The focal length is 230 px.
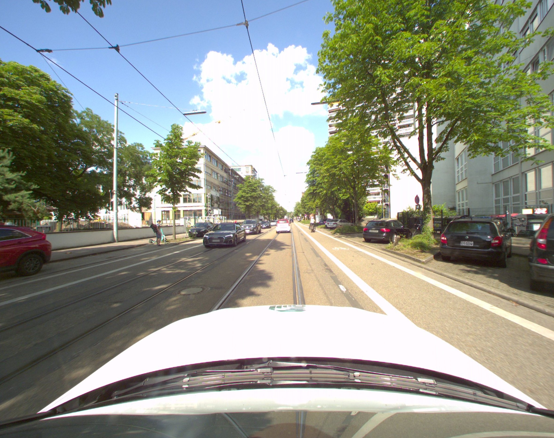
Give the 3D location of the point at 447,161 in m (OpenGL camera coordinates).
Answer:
(21.00, 6.89, -26.92)

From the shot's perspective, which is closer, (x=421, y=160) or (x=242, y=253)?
(x=242, y=253)

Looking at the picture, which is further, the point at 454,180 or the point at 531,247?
the point at 454,180

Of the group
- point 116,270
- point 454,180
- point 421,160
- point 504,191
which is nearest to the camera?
point 116,270

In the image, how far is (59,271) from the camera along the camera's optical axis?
26.9 ft

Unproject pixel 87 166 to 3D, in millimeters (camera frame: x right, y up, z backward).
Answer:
(-22840, 6231, -28133)

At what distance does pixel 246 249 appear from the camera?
1183 cm

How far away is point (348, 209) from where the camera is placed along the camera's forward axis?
145 ft

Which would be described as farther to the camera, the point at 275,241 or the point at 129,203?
the point at 129,203

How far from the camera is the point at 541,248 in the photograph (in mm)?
3958

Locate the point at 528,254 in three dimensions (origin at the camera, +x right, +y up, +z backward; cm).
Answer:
(471, -66, -405)

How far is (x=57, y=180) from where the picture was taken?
21261 mm

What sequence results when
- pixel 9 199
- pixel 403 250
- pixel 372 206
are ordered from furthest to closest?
pixel 372 206, pixel 9 199, pixel 403 250

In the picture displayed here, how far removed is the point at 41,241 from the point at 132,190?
2223 cm

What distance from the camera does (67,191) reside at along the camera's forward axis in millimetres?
23607

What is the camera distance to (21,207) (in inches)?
562

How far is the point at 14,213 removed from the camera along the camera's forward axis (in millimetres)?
14551

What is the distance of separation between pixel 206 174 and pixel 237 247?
52944 millimetres

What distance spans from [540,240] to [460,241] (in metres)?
3.05

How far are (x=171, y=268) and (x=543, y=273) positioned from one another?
9.11m

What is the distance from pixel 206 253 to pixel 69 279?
4.78 m

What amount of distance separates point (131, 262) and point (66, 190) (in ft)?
63.6

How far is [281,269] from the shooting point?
690 cm
